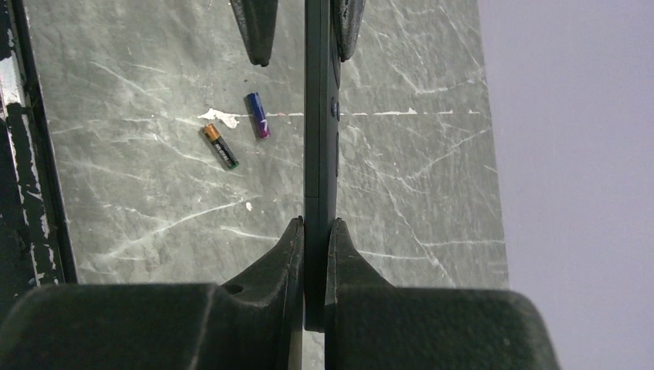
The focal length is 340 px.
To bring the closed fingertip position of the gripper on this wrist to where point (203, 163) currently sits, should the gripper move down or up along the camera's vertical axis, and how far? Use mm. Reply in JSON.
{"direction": "up", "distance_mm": 36}

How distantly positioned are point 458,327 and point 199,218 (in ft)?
0.91

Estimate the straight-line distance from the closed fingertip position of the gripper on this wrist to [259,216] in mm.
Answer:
181

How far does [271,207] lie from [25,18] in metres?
0.22

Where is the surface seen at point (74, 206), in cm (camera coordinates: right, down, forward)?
(-17.5, 1.6, 22.4)

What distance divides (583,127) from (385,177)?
40.5 cm

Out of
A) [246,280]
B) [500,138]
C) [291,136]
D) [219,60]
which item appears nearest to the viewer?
[246,280]

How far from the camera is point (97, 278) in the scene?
230mm

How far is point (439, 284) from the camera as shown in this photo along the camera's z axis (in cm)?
52.4

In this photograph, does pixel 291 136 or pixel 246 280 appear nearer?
pixel 246 280

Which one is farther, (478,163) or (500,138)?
(500,138)

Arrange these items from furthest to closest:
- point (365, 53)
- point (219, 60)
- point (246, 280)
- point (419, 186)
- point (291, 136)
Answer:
point (419, 186)
point (365, 53)
point (291, 136)
point (219, 60)
point (246, 280)

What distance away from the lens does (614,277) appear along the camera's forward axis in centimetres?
57.9

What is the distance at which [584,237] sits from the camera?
23.69 inches

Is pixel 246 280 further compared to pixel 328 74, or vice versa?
pixel 328 74

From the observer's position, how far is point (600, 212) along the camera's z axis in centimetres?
58.0

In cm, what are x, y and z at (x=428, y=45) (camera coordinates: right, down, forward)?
(15.4, -22.3, 53.7)

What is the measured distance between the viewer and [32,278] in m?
0.21

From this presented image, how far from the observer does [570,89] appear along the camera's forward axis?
58.8 centimetres

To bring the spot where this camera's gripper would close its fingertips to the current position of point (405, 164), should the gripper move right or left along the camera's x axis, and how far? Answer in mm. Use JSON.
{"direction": "right", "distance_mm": 109}

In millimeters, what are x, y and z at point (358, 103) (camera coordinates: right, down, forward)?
(31, -99, 418)

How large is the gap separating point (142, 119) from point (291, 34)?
7.08 inches

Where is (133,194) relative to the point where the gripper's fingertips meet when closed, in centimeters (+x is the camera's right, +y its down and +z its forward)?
(-14.3, -1.0, 9.9)

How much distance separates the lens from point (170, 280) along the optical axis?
0.862 ft

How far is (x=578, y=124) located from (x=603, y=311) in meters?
0.34

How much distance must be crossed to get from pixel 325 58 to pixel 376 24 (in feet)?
1.23

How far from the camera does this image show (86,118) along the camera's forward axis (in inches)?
9.10
